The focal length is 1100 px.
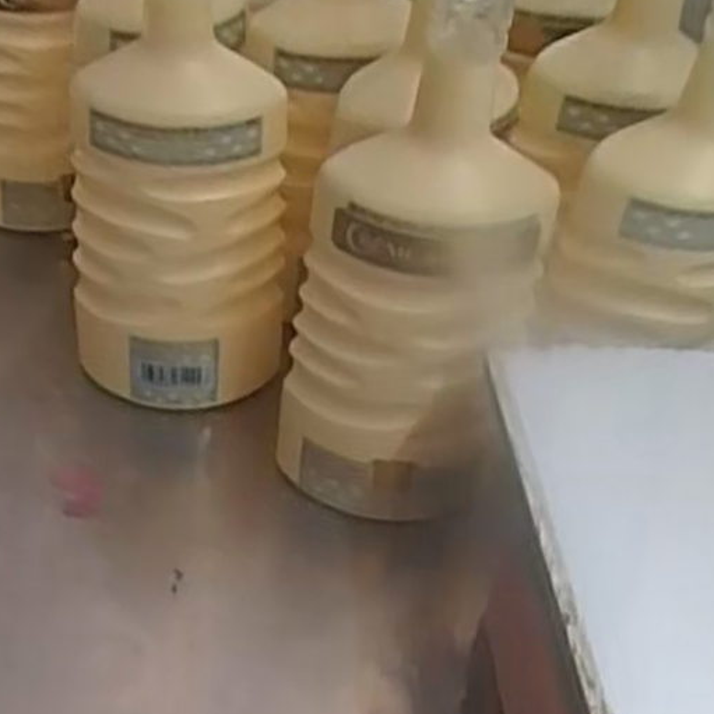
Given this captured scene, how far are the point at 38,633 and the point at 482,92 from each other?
0.295m

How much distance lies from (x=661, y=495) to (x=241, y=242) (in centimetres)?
24.0

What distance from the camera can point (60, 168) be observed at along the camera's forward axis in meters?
0.676

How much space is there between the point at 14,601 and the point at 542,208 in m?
0.289

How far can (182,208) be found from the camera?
52.1cm

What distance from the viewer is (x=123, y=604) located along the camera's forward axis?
1.609 ft

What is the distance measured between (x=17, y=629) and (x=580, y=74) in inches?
15.09

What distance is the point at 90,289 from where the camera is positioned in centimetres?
56.5

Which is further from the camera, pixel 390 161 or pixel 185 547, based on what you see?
pixel 185 547

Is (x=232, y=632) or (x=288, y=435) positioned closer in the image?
(x=232, y=632)

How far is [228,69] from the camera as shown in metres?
0.511

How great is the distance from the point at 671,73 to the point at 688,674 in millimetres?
310

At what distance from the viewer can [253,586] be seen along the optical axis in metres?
0.515

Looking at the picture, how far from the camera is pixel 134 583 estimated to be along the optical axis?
50.3 cm

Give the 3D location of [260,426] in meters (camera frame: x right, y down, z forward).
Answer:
(-0.054, 0.039, 0.608)

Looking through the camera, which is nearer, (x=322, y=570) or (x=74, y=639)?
(x=74, y=639)

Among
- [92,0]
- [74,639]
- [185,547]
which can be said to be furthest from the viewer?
[92,0]

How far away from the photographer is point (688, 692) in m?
0.345

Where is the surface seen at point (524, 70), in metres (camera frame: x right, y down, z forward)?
(0.087, -0.150, 0.614)

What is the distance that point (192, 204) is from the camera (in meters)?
0.519

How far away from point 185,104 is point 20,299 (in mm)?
226

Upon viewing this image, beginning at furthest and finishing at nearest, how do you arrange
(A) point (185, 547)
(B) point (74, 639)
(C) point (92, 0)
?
(C) point (92, 0) > (A) point (185, 547) > (B) point (74, 639)

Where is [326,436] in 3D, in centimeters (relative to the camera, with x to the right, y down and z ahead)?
(-1.5, 3.9, 53.2)
